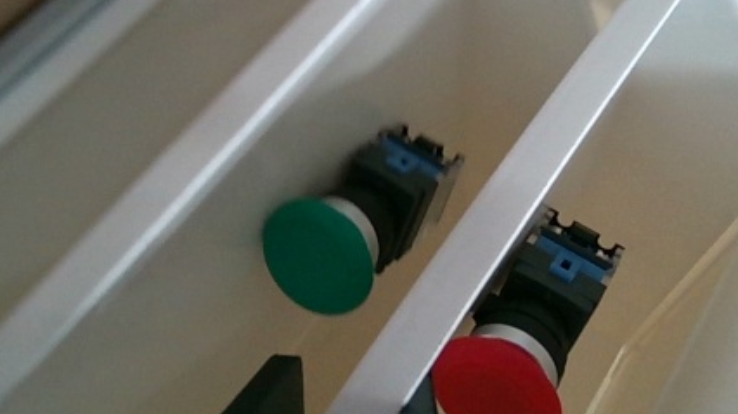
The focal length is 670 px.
Q1. How much is the width of the green-capped button @ [317, 252]?
A1. 37 mm.

